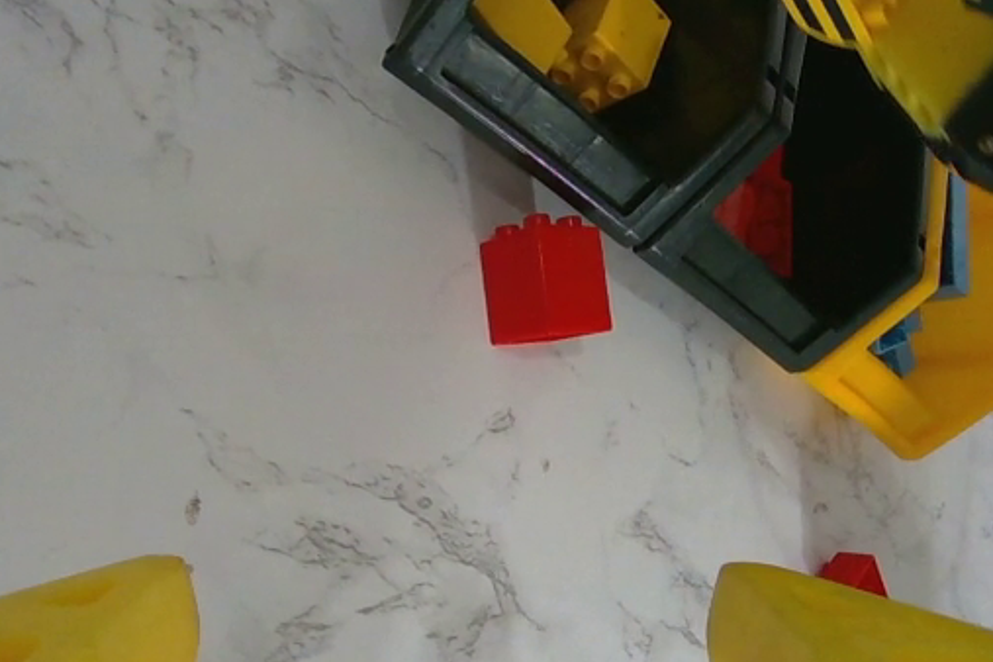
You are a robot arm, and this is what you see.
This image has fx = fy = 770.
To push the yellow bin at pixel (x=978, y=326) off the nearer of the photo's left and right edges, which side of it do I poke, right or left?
left
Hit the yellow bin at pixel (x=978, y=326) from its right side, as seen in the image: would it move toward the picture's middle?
yes
